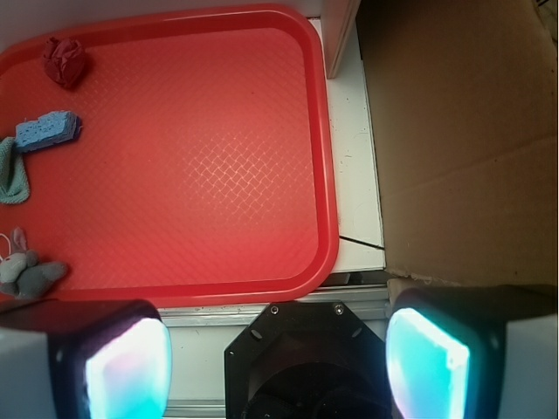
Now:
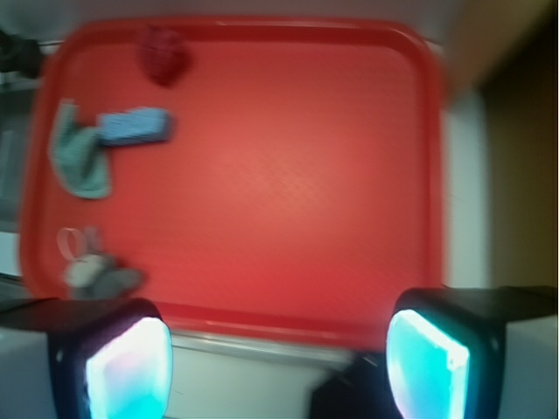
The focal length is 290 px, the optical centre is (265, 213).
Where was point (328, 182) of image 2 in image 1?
[228, 157]
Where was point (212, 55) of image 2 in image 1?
[111, 56]
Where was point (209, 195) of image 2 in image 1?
[119, 185]
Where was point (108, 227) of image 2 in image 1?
[31, 228]
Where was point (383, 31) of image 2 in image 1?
[263, 14]
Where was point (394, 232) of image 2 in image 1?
[293, 195]
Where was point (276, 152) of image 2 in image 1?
[177, 136]
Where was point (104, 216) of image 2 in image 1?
[26, 218]
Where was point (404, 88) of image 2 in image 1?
[289, 63]
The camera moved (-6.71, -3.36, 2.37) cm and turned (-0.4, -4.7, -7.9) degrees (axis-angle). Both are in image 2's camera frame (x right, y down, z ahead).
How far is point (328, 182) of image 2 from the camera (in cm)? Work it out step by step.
Same point in image 1: (228, 157)
Lens distortion: small
Corrected for the turn = (228, 157) rotated by (0.4, 4.7, 7.9) degrees = (260, 152)
Shift in x = 260 - 328 = -68 px
Pixels from centre = 260 - 265 = -5 px
Depth = (focal length * move right - pixels from centre * move ahead) / shift = (290 * (-6.71) - (-5) * 2.37) / (-68) = (-1945.9 - (-11.85)) / (-68) = -1934.05 / (-68) = 28.4 cm
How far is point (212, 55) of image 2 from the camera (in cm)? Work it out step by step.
Same point in image 1: (111, 56)
Lens distortion: too large to triangulate
Depth by eye ~ 30.2 cm
